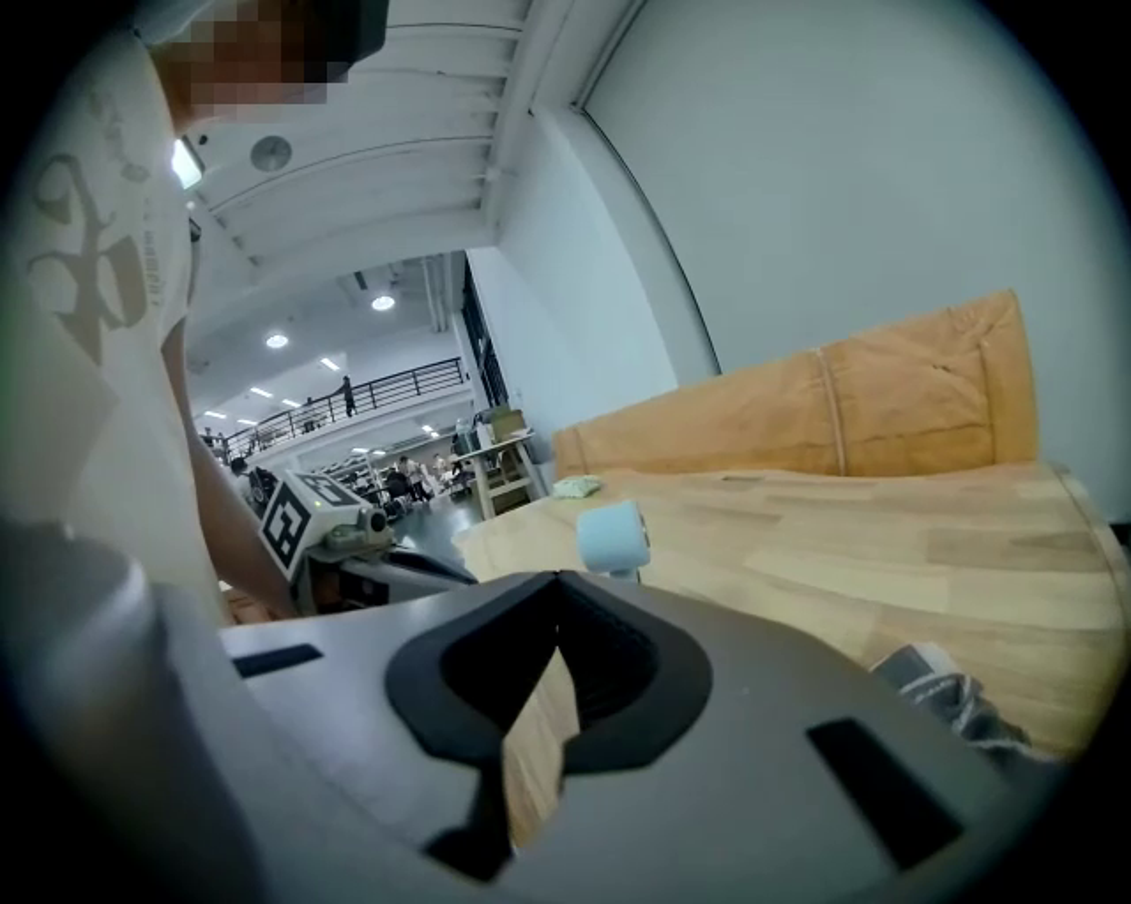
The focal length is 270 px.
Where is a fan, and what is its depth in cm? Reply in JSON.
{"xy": [615, 535], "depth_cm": 21.0}
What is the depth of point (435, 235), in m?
1.64
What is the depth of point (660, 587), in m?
0.34
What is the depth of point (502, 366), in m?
2.93
